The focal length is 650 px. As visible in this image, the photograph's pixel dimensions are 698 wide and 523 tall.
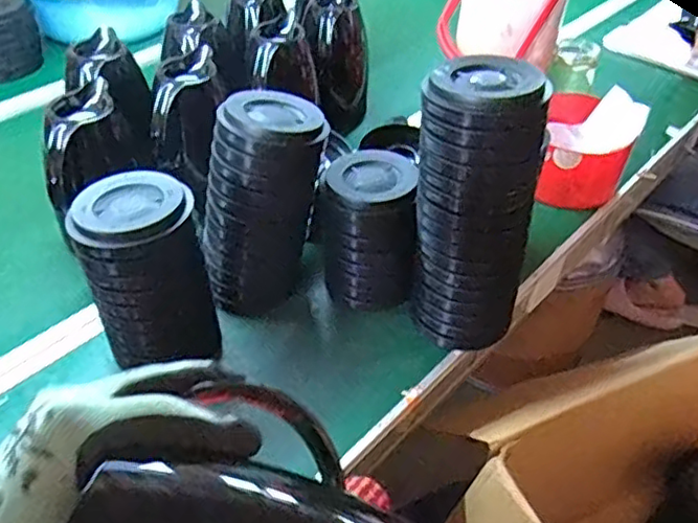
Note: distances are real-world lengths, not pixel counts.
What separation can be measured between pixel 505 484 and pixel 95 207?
51.8 centimetres

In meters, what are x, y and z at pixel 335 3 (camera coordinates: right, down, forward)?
(-0.022, -0.423, 1.070)

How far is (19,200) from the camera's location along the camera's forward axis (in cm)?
96.6

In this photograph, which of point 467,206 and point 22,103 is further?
point 22,103

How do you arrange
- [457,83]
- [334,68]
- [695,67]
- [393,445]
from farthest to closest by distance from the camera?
[695,67]
[334,68]
[393,445]
[457,83]

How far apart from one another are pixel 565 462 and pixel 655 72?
0.860 m

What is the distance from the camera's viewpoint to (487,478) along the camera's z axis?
720 mm

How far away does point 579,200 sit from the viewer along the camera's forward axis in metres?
1.016

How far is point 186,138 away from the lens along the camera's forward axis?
0.924m

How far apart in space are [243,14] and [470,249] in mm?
620

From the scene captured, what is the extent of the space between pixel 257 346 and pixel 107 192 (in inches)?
9.60

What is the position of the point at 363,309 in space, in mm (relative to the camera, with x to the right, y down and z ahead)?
(19, 62, 844)

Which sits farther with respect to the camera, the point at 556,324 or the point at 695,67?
the point at 556,324

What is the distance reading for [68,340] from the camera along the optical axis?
77.3cm

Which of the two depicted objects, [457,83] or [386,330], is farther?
[386,330]

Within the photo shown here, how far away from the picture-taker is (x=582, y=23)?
1559 millimetres

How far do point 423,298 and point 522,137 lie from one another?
0.796 feet

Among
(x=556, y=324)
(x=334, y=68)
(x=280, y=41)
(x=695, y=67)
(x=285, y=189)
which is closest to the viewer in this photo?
(x=285, y=189)

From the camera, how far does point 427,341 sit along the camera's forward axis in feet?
2.655

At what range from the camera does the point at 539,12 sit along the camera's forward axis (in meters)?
0.932

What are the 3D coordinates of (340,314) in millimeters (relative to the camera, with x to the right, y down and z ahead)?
(-11, 68, 834)

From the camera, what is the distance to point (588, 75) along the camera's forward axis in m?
1.052

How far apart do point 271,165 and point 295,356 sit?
227 millimetres
